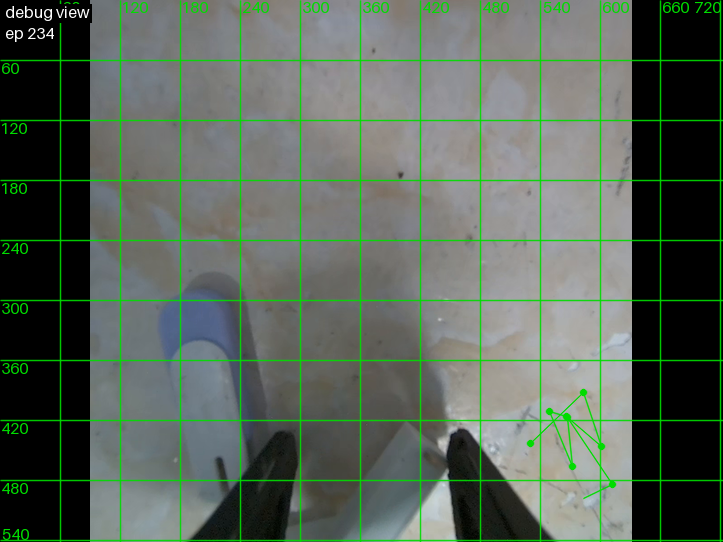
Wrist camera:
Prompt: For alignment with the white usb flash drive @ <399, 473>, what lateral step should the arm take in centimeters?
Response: right 0.6 cm

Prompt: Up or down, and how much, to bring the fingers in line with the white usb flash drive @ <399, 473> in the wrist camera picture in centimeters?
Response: down 0.7 cm

